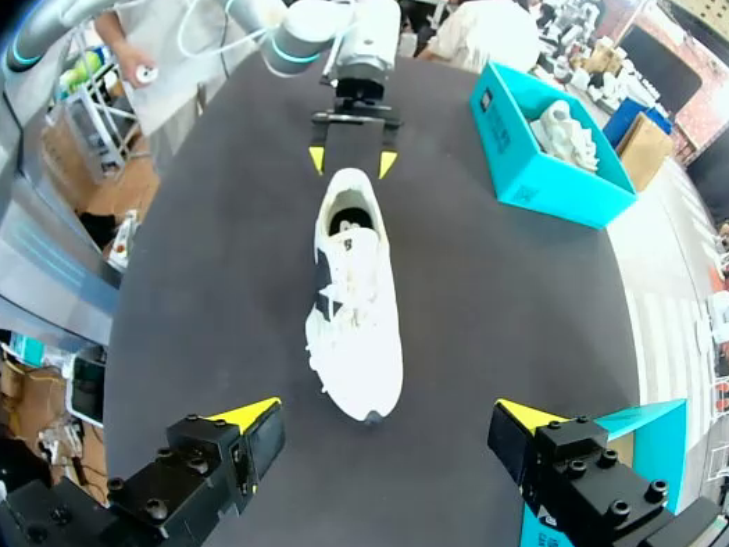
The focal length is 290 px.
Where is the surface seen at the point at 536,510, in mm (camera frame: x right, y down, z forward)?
(49, 68, 52)

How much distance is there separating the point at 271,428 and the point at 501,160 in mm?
555

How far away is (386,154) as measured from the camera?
0.40 metres

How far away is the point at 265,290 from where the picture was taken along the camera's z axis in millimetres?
383

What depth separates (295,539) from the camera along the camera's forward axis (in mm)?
247

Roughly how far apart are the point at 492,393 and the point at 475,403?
0.03m

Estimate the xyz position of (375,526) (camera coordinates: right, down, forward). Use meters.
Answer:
(0.006, 0.316, 0.265)

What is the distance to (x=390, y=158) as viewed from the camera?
40.3cm

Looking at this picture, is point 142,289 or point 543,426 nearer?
point 543,426

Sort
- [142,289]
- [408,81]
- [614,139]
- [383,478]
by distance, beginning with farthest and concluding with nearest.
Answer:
[614,139]
[408,81]
[142,289]
[383,478]

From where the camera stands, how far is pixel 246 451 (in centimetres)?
7.1

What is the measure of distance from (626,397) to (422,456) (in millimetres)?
440

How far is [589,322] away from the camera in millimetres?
414

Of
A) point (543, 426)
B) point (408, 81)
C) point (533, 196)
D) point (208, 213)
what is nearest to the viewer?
point (543, 426)

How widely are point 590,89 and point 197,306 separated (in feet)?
17.42

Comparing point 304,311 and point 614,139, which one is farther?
point 614,139

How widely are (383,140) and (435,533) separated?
0.56 m

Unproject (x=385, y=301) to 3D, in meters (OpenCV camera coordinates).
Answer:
(0.022, 0.030, 0.307)

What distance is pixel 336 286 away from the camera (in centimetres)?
30.2

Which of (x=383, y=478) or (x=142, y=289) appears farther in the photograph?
(x=142, y=289)

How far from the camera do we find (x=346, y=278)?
302 millimetres

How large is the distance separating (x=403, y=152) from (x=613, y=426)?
571mm

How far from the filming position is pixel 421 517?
0.900 feet
